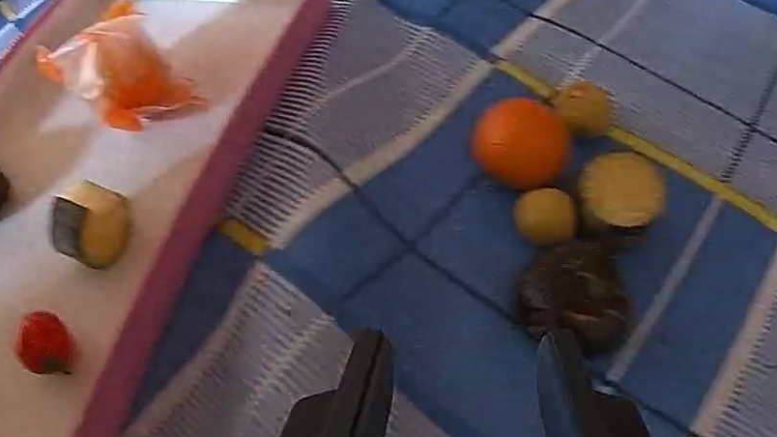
Thinking about the actual objects, which is larger, the small red fruit at column 43, row 343 or the orange at column 516, row 138? Answer: The orange.
Going by the photo, to move the small red fruit at column 43, row 343 to where the orange at column 516, row 138 is, would you go right or left? Answer: Right.
Which way, up or down in the image, would the small red fruit at column 43, row 343 have to slide to end up at the orange at column 516, row 138? Answer: Up.
